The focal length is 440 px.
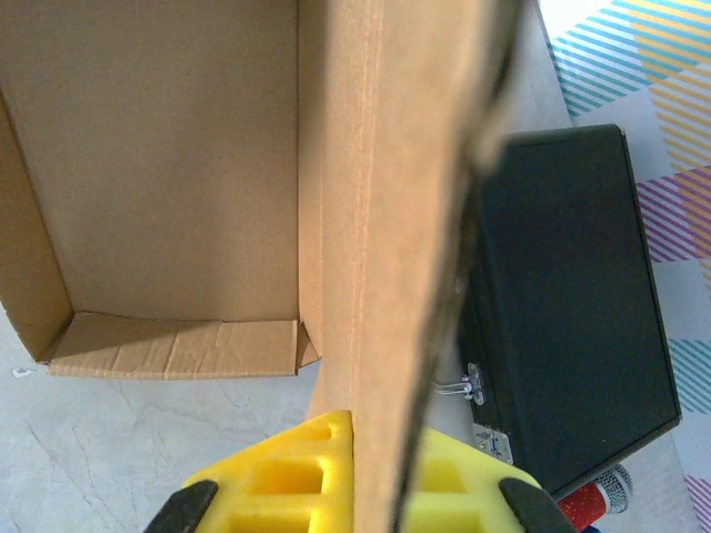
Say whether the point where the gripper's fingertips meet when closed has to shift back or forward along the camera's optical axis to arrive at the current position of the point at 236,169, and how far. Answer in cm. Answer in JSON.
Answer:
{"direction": "forward", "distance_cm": 12.6}

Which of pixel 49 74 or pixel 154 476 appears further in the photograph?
pixel 154 476

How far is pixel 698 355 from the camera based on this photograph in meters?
0.456

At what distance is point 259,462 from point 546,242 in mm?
335

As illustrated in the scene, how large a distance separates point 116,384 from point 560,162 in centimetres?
37.7

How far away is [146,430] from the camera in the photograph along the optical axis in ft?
0.922

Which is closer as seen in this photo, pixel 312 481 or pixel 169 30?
pixel 312 481

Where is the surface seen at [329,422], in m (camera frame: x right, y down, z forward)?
(-0.004, 0.029, 0.083)

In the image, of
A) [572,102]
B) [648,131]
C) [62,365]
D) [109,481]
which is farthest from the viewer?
[572,102]

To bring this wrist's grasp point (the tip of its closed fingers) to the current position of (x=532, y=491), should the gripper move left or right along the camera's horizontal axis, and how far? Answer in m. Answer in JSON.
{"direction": "right", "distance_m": 0.024}

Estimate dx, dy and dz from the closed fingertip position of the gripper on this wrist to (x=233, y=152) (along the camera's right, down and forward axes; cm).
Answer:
(-5.9, -9.2, 12.2)

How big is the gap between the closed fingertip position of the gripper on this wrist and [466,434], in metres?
0.330

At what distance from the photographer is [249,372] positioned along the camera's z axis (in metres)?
0.247

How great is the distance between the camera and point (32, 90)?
0.189 metres

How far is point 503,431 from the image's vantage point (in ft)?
1.125

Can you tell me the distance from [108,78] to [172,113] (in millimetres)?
29

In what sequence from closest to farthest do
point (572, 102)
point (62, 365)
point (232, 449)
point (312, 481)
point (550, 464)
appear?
point (312, 481)
point (62, 365)
point (232, 449)
point (550, 464)
point (572, 102)

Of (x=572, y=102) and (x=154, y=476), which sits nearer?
(x=154, y=476)

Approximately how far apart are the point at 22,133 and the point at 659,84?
495 millimetres

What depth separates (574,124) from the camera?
1.574ft

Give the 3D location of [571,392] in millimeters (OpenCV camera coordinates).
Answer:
(180, 101, 352)

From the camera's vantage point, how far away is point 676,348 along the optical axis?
0.472 metres

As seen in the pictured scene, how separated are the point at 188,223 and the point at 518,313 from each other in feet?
0.804

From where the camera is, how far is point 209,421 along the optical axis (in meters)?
0.298

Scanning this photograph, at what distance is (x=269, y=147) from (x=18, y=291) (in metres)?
0.139

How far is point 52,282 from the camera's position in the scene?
0.760 feet

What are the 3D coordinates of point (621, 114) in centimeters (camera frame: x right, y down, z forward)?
(27.5, -15.5, 43.8)
